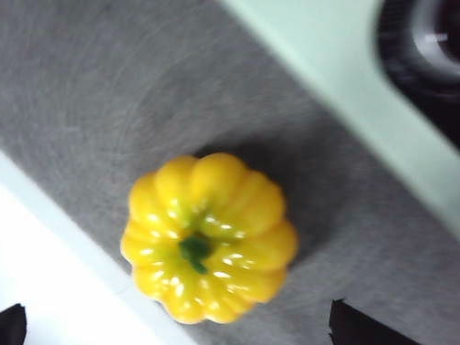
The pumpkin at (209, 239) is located 6.1 centimetres from the end effector's fingertips.
